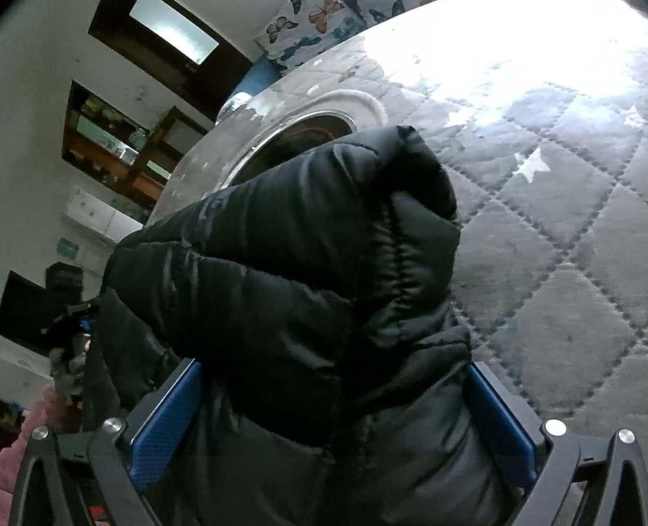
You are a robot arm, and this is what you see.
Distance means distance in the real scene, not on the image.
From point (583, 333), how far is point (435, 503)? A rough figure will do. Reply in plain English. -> From point (583, 333) to point (435, 503) it is 8 cm.
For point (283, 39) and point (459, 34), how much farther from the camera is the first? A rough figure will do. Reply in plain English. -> The depth gap between point (459, 34) and the farther point (283, 39) is 116 cm.
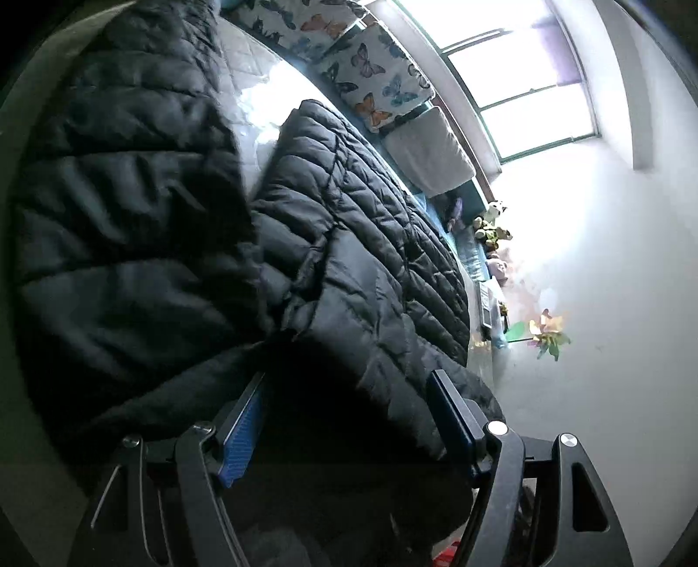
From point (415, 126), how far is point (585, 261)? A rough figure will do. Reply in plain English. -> From point (415, 126) to point (585, 261) it is 140 cm.
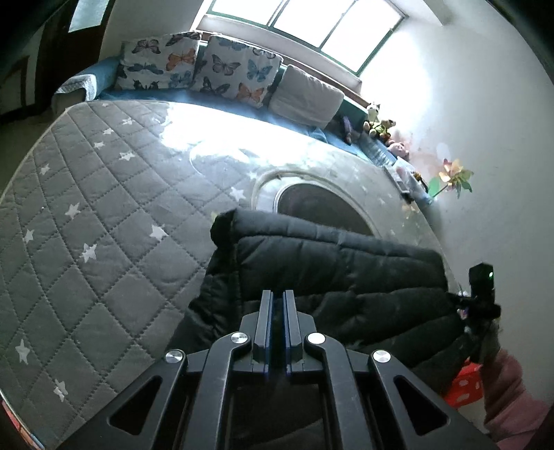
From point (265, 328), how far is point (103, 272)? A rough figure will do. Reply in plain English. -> From point (265, 328) to point (103, 272) it is 19 cm.
